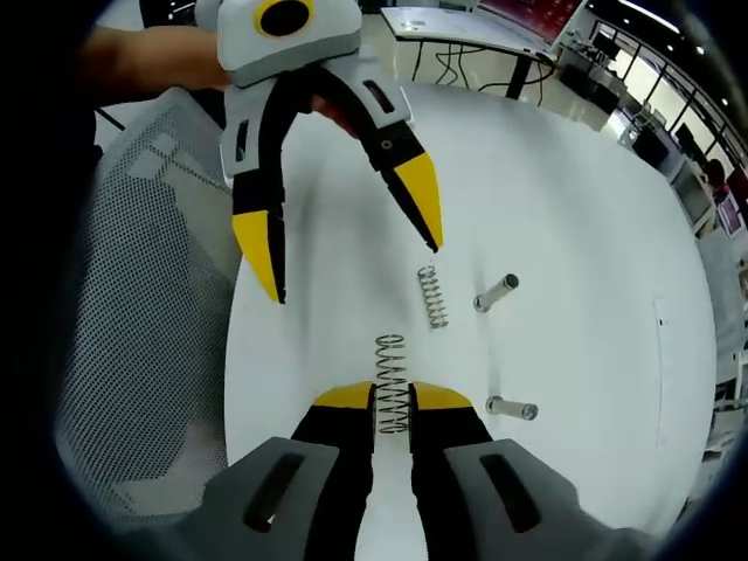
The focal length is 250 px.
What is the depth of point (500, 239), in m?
0.233
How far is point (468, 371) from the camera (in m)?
0.184
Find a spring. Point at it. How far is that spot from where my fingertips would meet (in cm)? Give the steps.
Where the fingertips would meet: at (390, 389), depth ≈ 12.5 cm
Spring: at (427, 275), depth ≈ 21.0 cm
Ahead = object depth - fingertip depth = 21.0 - 12.5 = 8.5 cm
Right of the fingertips ≈ 3.3 cm
Down from the fingertips ≈ -6.3 cm
Distance = √(ahead² + right² + down²) = √(8.5² + 3.3² + (-6.3)²) = 11.1 cm
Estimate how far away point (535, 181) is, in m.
0.272
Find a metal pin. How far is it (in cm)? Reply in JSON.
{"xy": [484, 300], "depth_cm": 19.0}
